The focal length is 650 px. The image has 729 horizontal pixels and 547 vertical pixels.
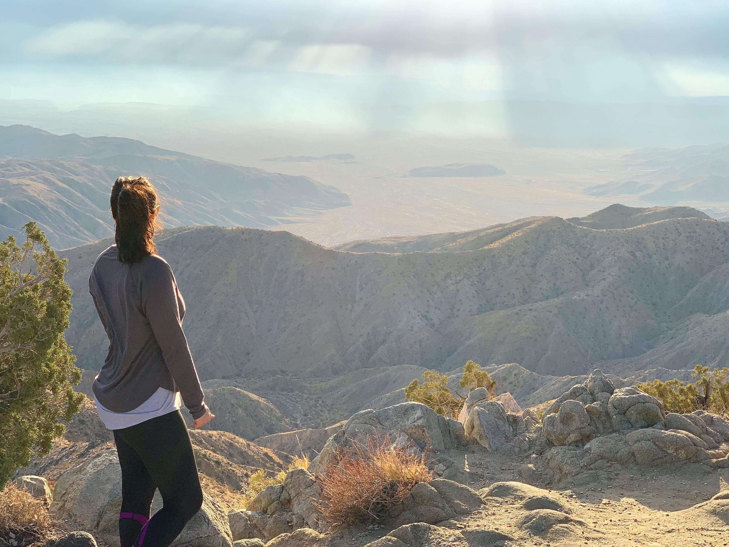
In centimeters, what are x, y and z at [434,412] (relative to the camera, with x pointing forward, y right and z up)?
(979, 106, -210)

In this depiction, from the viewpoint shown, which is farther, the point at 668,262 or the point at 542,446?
the point at 668,262

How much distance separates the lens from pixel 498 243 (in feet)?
201

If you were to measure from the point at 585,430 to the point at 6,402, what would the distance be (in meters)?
7.34

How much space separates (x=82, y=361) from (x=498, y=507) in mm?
52572

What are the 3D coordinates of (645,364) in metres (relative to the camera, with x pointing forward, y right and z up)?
(43.20, 18.64, -6.06)

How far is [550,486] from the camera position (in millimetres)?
8032

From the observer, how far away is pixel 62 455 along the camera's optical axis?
650 inches

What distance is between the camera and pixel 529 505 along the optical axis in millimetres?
6136

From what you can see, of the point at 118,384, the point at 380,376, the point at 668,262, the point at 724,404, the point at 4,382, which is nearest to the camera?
the point at 118,384

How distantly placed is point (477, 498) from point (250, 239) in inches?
2310

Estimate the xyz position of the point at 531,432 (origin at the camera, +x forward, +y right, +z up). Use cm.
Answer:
(987, 254, -242)

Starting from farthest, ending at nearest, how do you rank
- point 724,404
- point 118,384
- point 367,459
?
point 724,404
point 367,459
point 118,384

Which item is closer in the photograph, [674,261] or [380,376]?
[380,376]

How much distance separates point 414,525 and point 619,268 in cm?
5290

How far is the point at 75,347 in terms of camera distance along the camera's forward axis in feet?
172

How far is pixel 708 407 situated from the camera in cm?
1295

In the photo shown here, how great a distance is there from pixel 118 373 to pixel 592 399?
8598mm

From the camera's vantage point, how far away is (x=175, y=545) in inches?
224

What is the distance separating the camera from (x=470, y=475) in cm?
823

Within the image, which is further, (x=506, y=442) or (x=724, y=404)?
(x=724, y=404)

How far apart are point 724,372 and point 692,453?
10.00 m

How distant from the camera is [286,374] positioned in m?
50.2
